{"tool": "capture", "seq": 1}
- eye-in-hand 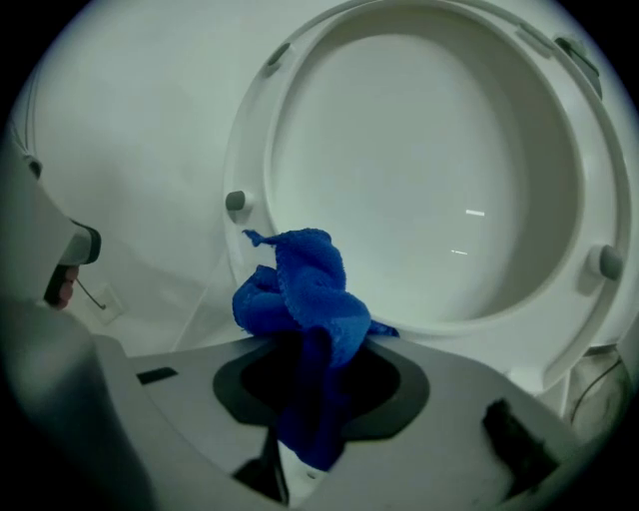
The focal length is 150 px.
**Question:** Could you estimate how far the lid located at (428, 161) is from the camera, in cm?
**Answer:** 7.7 cm

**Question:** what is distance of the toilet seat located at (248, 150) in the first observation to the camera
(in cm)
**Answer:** 13.4 cm

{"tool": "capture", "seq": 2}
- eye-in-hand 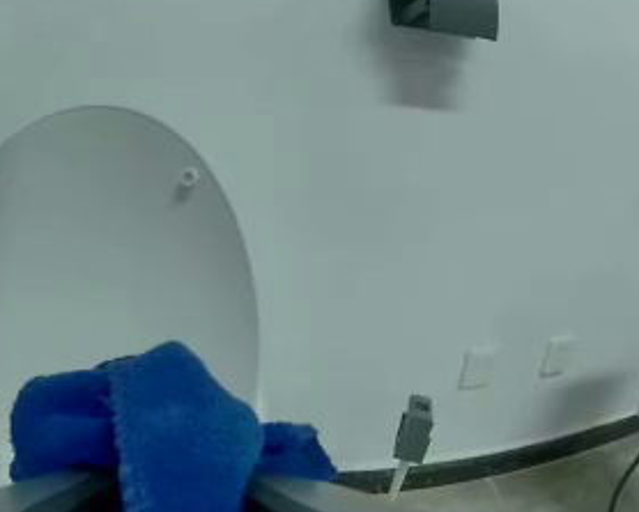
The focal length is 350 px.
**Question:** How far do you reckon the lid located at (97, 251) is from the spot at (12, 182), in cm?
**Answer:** 12.8 cm

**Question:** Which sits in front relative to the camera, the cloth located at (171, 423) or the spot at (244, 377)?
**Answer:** The cloth located at (171, 423)

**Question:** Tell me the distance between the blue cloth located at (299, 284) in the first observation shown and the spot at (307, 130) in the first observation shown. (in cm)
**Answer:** 12.8 cm

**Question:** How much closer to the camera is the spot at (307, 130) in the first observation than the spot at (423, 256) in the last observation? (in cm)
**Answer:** 57.4 cm

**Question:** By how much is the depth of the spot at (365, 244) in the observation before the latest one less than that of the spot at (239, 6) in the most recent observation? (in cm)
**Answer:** 40.6 cm

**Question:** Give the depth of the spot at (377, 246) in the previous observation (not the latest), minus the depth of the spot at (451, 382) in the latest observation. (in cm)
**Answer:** -66.5 cm

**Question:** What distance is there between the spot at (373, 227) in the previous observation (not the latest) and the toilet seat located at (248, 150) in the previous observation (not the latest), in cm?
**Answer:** 15.2 cm

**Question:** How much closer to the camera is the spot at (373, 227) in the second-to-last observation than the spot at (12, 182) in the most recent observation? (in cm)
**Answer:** 15.8 cm

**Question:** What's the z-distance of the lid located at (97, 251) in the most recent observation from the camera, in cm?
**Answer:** 29.0 cm

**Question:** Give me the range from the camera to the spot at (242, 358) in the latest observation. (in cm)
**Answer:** 29.8 cm

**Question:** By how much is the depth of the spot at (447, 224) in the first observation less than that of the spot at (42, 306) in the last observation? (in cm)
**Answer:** 19.7 cm

